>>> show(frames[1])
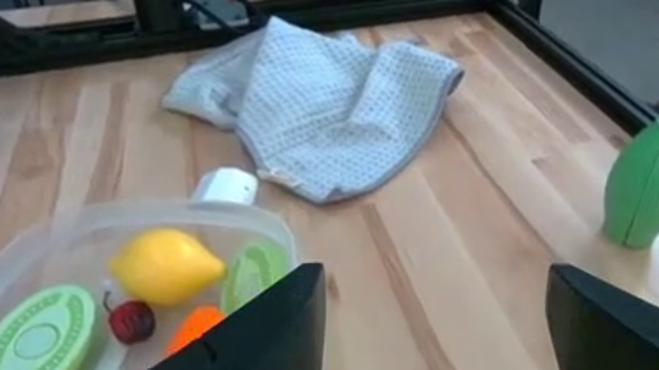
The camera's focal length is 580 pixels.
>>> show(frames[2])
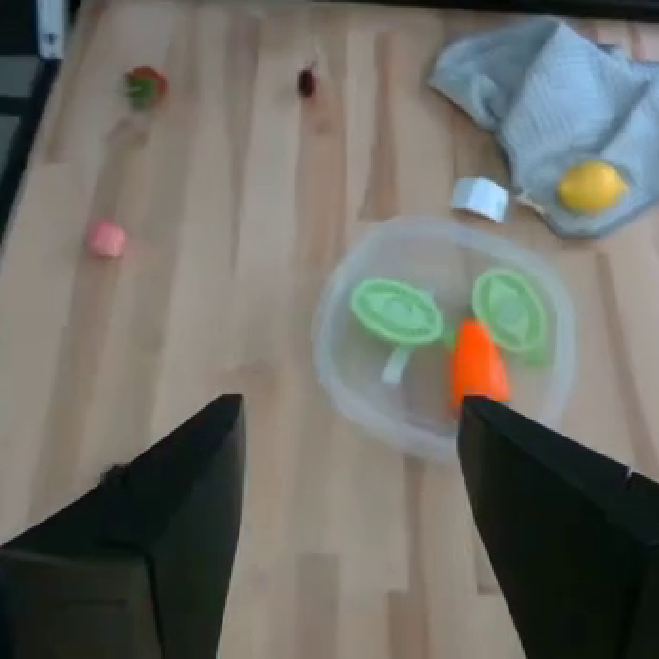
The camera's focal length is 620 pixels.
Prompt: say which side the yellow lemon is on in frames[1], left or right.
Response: left

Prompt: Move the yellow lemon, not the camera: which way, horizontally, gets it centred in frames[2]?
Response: left

